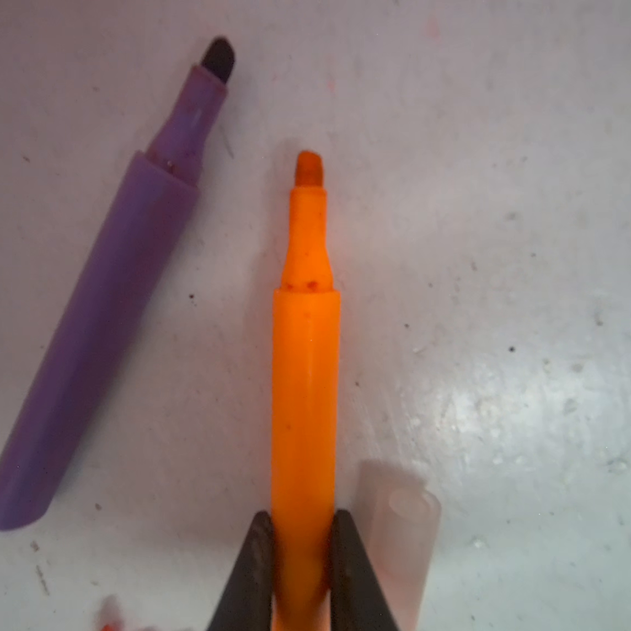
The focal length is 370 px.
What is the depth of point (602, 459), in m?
0.09
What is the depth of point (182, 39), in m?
0.08
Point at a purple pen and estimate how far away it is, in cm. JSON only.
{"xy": [156, 196], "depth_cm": 7.7}
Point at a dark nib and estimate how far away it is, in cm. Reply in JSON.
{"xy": [219, 58], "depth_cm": 7.5}
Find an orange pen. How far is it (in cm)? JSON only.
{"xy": [307, 297], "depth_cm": 7.4}
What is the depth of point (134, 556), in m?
0.11
